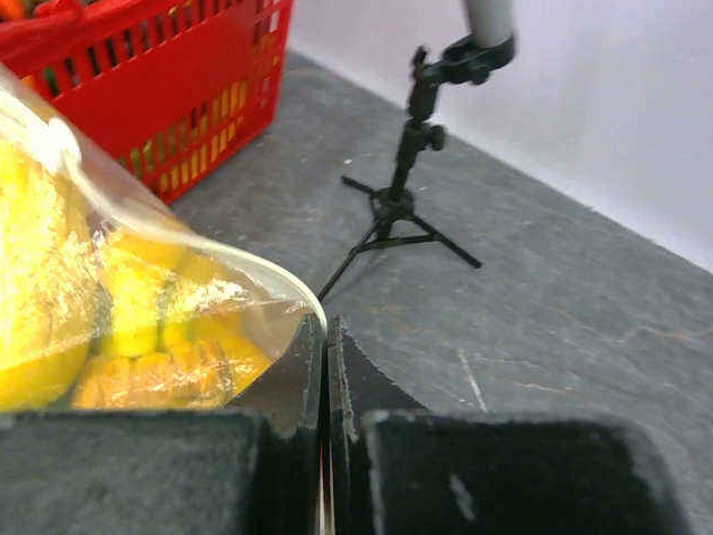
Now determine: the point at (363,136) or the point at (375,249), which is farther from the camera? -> the point at (363,136)
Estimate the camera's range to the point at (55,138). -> 155 millimetres
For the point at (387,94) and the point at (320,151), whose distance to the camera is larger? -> the point at (387,94)
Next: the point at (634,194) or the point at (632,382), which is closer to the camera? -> the point at (632,382)
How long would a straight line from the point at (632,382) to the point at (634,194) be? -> 251 millimetres
